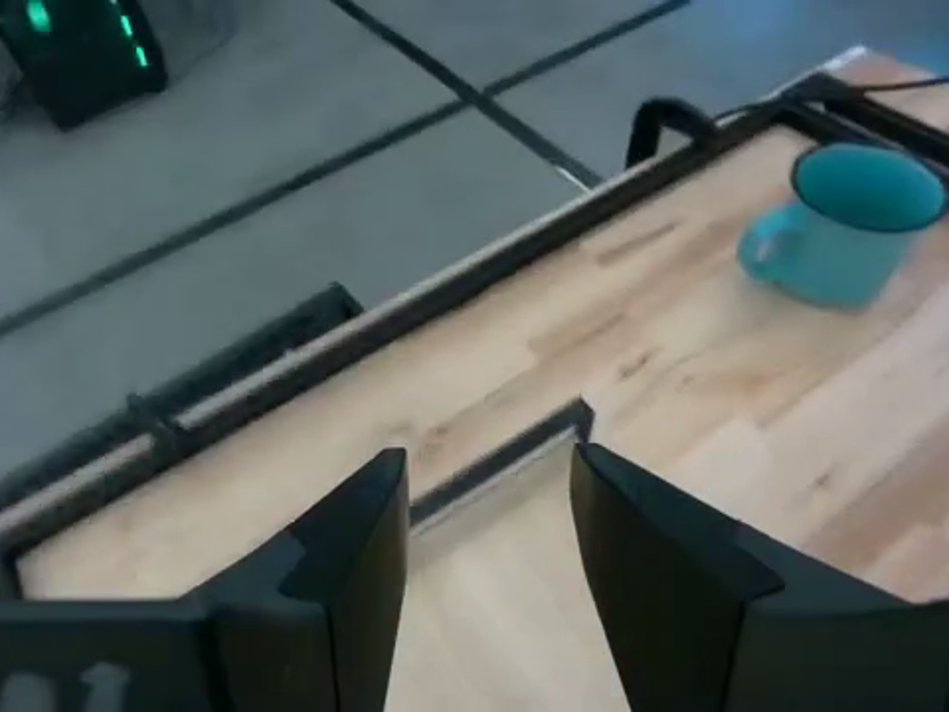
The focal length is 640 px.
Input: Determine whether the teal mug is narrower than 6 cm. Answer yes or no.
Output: no
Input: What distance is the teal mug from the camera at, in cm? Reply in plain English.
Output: Around 47.8 cm.
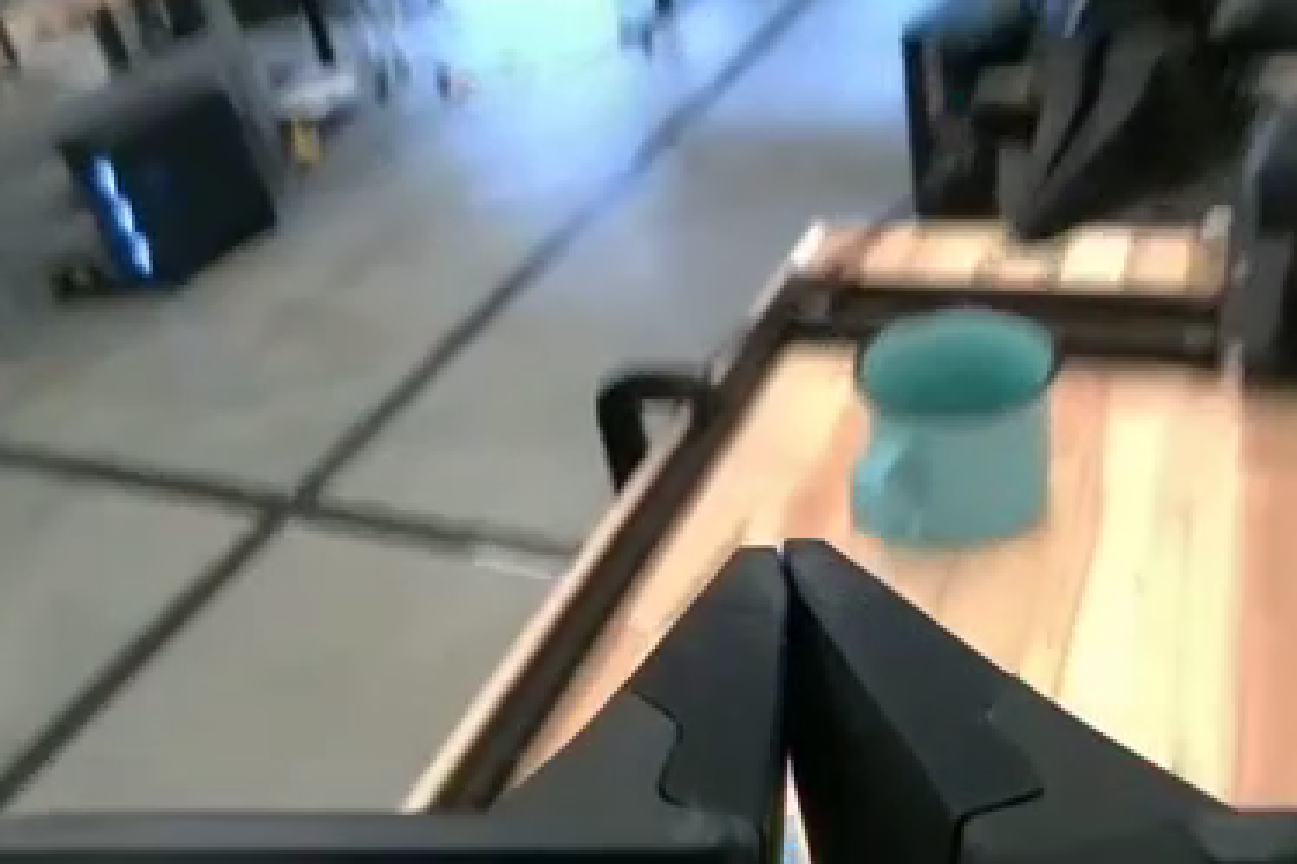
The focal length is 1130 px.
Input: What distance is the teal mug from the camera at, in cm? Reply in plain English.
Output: Around 58.3 cm.
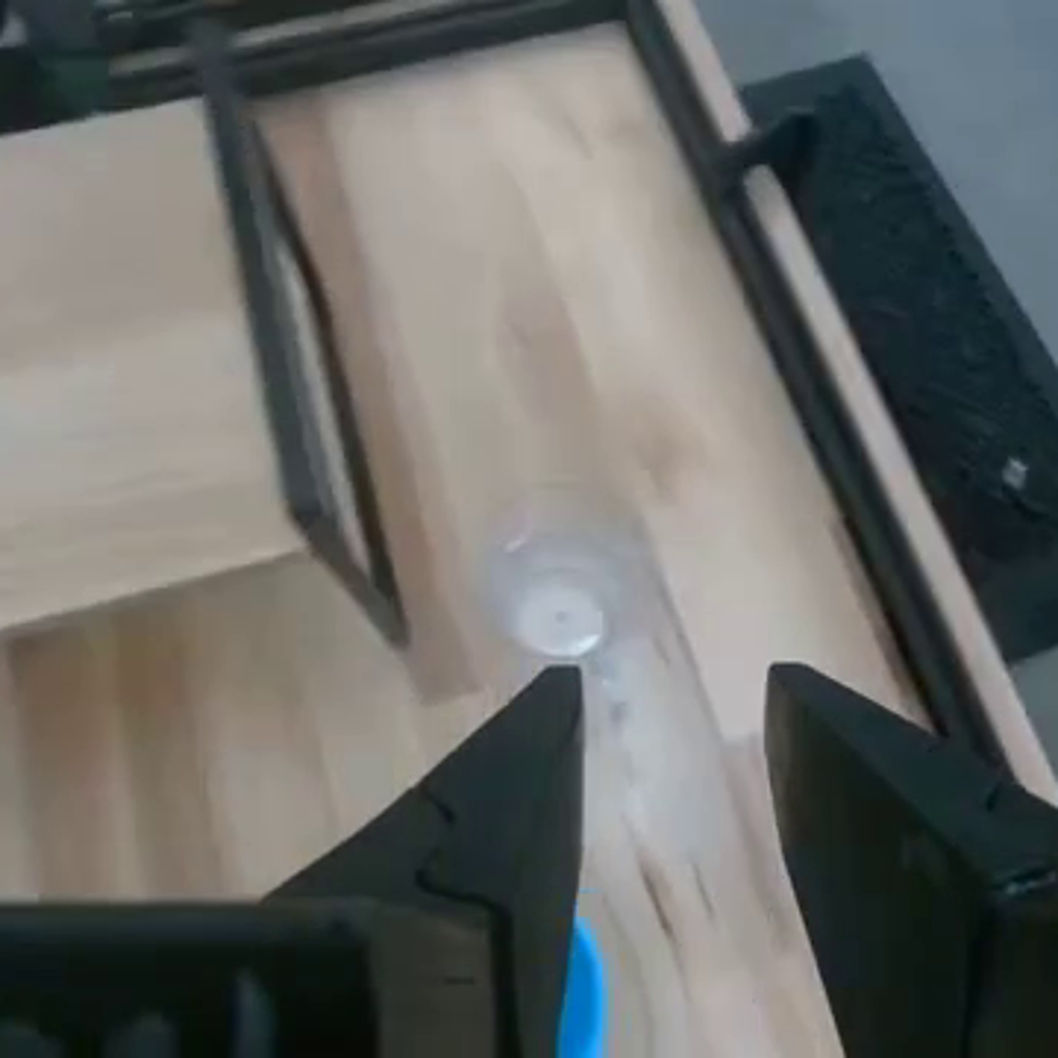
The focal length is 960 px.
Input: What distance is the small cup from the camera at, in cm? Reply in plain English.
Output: Around 46.0 cm.
